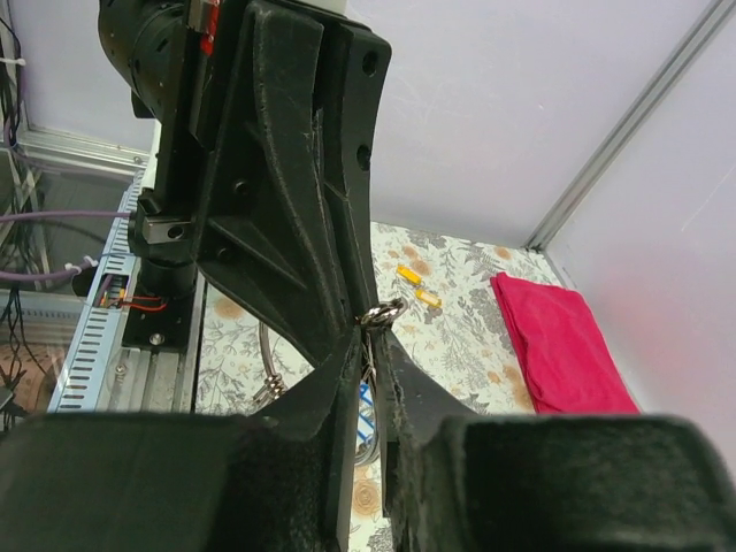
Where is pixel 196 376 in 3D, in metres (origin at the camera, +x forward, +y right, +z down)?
(0.516, -0.202, 0.110)

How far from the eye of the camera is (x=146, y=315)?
0.53 meters

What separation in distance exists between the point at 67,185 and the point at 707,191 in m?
1.02

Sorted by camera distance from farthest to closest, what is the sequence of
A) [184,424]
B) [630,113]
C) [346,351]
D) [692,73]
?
[630,113] → [692,73] → [346,351] → [184,424]

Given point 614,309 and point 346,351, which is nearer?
point 346,351

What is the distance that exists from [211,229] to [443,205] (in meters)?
0.82

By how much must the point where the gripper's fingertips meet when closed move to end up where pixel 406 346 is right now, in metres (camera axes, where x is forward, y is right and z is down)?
(0.511, 0.051, 0.077)

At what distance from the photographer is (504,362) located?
71.3 centimetres

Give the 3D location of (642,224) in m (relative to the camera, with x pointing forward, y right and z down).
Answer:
(0.828, 0.501, -0.105)

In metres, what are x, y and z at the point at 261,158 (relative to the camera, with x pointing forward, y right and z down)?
(0.159, -0.039, -0.044)

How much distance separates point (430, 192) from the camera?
3.019 ft

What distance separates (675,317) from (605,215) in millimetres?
254

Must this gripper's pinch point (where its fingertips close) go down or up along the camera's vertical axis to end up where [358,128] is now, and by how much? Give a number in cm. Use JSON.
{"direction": "up", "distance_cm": 7.4}

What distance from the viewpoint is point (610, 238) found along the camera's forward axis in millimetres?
889

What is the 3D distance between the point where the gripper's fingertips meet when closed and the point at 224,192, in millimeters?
73

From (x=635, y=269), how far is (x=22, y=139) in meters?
1.05

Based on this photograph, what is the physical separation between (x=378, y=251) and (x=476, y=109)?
1.011ft

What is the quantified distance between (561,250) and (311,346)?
0.96 m

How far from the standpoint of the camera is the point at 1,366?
19.26 inches

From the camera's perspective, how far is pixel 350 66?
15.1 cm

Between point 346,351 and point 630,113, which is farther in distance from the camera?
point 630,113

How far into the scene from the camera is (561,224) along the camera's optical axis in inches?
39.81

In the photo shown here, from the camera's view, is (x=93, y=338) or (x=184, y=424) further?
(x=93, y=338)

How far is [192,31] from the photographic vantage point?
0.14 meters

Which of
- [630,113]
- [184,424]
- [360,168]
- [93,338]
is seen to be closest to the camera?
[184,424]

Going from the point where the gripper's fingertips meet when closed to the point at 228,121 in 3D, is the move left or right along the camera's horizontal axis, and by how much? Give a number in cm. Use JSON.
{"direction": "left", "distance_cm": 4.6}

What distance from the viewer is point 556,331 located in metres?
0.78
